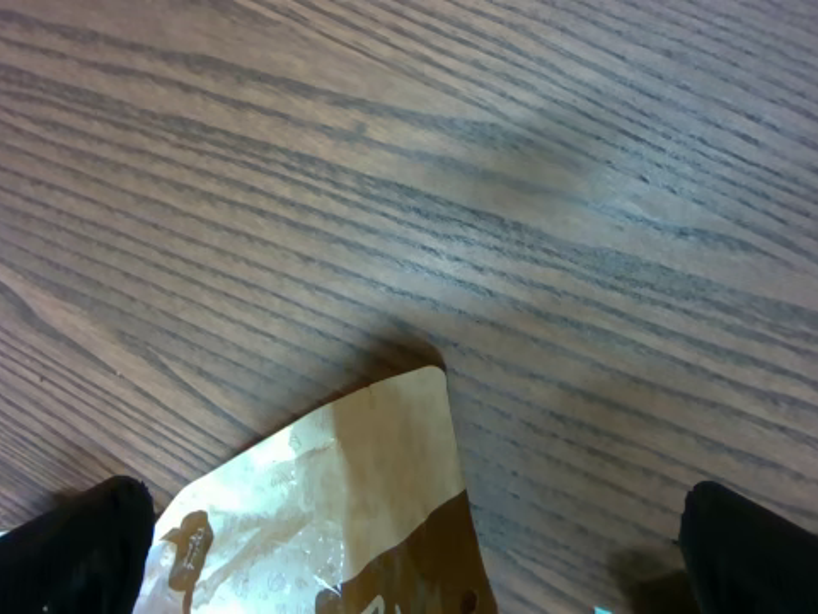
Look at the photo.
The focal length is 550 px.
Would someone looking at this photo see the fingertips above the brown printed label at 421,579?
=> Yes.
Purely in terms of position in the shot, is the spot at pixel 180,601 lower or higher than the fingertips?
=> The spot at pixel 180,601 is lower in the shot.
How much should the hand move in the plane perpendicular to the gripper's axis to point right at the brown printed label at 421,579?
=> Move the gripper 0.001 metres right and 0.064 metres down.
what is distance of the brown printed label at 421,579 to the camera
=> It's about 0.155 metres away.
